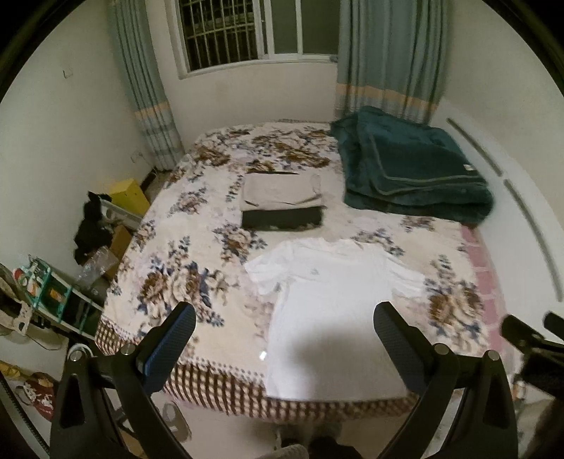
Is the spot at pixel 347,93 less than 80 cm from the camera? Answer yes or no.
no
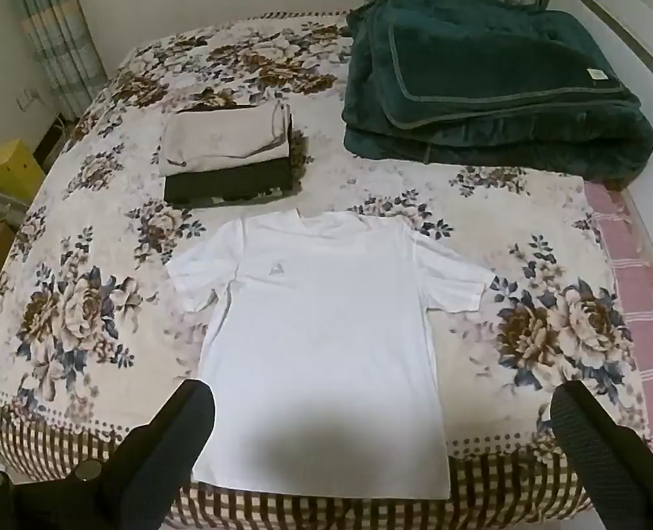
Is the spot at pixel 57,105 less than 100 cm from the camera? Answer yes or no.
no
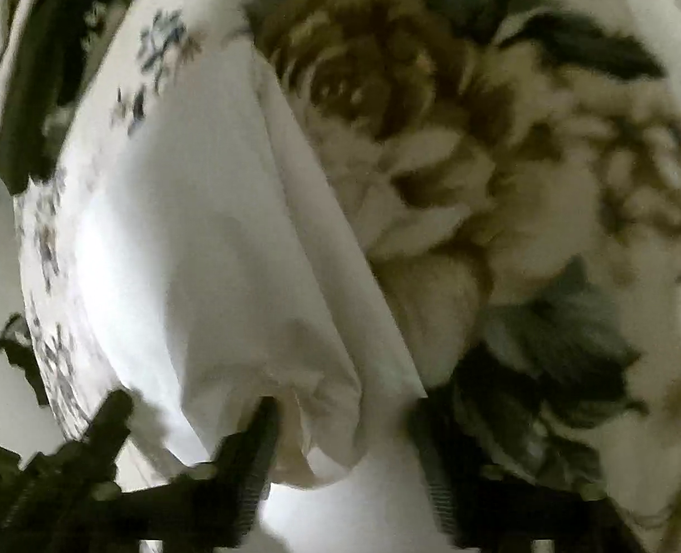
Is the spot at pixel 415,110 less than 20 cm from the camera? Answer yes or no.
yes
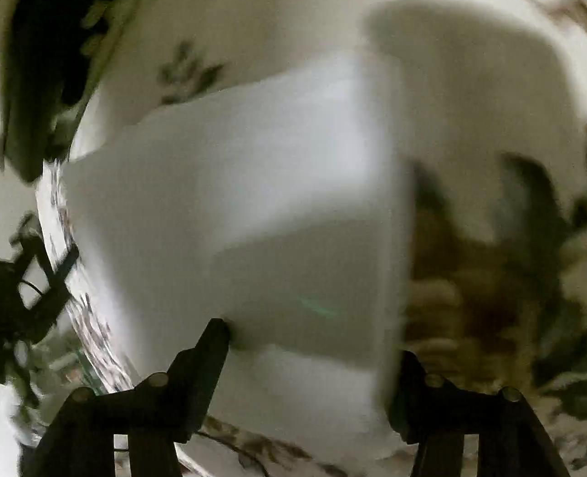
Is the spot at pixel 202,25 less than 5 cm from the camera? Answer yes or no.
no
